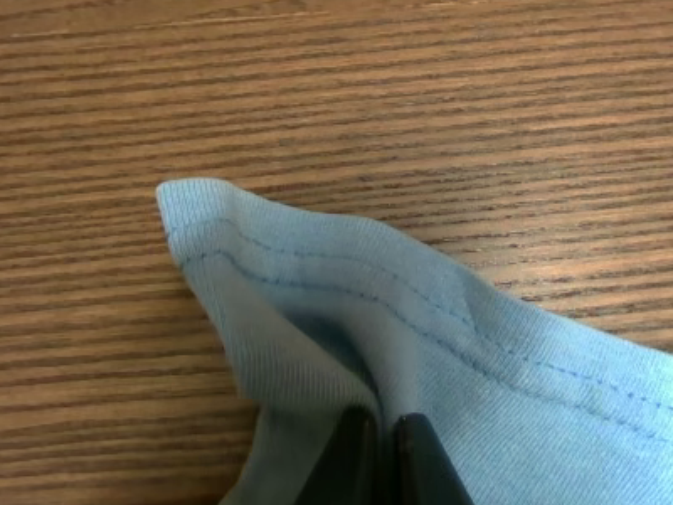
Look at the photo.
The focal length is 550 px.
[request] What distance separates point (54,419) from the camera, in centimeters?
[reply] Its depth is about 11.1 centimeters.
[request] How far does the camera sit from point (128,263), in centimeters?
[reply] Maybe 11.5 centimeters.
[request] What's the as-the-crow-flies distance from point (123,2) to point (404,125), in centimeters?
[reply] Straight line: 6.9 centimeters.
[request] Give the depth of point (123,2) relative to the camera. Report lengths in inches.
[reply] Around 5.0 inches.
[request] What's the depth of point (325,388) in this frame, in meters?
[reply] Around 0.103 meters.
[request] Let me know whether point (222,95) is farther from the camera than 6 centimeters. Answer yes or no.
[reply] Yes
